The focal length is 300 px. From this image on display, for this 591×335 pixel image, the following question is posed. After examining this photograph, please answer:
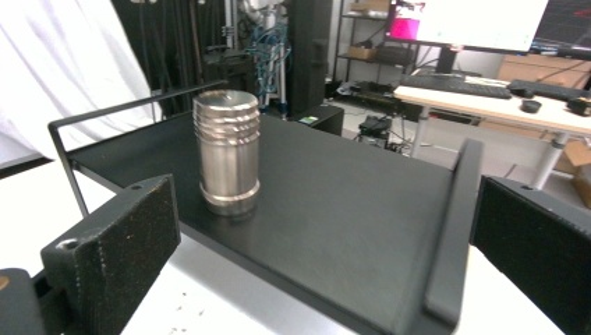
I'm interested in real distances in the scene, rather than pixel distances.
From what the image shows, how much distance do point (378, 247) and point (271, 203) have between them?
85 mm

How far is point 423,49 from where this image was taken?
2778 millimetres

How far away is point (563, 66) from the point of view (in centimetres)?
176.2

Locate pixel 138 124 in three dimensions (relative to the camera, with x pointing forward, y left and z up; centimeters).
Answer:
(182.1, 94.5, 25.1)

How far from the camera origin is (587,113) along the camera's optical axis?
3.411ft

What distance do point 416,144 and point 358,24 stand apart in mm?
1920

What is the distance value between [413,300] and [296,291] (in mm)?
63

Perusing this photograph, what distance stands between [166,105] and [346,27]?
219.4 cm

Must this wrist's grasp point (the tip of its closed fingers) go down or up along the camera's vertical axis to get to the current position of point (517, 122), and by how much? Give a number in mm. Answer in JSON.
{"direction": "up", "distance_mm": 161}

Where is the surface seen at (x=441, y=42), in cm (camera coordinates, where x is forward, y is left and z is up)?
(137.1, -66.4, 56.4)

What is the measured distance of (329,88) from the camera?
315.1 cm

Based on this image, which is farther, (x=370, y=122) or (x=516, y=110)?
(x=370, y=122)

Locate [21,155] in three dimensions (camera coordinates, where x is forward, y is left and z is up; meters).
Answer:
(1.498, 1.363, 0.055)

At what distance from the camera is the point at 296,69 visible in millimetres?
2401

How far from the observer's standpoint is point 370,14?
8.749 feet

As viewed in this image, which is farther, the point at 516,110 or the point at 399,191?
the point at 516,110

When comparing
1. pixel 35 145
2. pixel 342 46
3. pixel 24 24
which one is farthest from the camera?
pixel 342 46

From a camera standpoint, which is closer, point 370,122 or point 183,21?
point 183,21

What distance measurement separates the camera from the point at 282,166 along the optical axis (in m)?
0.282

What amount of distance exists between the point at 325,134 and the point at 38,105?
1.672 m

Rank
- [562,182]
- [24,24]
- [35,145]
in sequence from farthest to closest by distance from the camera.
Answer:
1. [562,182]
2. [35,145]
3. [24,24]

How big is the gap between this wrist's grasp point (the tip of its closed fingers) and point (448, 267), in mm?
82

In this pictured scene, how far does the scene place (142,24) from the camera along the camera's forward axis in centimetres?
174.5

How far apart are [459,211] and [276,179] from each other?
0.465 feet

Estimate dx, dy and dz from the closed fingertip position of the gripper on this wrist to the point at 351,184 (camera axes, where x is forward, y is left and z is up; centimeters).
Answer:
(14.9, -4.0, -0.9)

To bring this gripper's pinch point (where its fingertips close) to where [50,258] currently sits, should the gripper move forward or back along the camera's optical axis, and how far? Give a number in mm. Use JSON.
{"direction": "back", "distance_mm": 60}

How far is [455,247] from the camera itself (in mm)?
156
